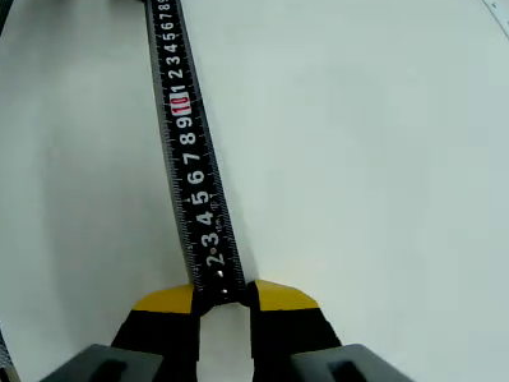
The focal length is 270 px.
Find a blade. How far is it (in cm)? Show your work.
Location: (189, 160)
Opposite edges: (165, 154), (212, 145)
Size in pixels = √((212 − 165)² + (154 − 145)²) = 48 px
True size ≈ 2.3 cm
Depth = focal length × true size / size in pixels = 270 × 2.3 / 48 = 12.9 cm
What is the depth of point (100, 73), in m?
0.160
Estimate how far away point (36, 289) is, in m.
0.124
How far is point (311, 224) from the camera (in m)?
0.132
